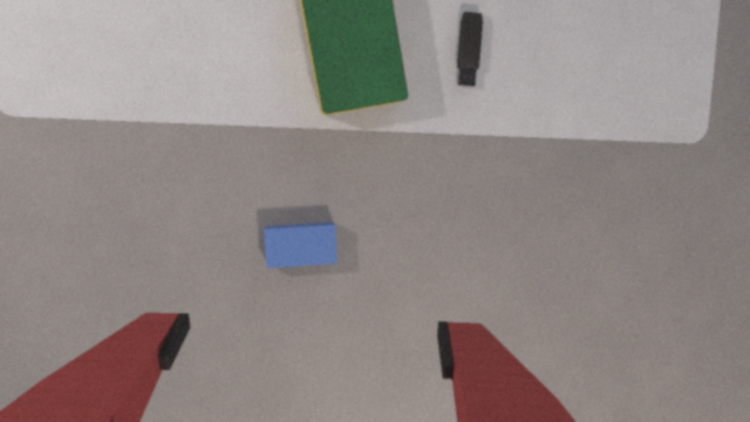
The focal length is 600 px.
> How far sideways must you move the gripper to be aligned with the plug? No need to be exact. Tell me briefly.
Estimate: 8 centimetres to the right.
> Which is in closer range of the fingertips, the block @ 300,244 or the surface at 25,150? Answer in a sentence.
Go with the block @ 300,244.
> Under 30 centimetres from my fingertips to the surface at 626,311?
nope
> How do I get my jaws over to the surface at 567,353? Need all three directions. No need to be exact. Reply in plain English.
Should be 16 centimetres to the right, 21 centimetres down and 25 centimetres forward.
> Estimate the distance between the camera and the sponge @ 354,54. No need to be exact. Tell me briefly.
Roughly 39 centimetres.
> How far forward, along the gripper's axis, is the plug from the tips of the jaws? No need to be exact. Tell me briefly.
31 centimetres forward.
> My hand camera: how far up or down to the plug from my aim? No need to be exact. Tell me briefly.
A correction of 1 centimetre up.
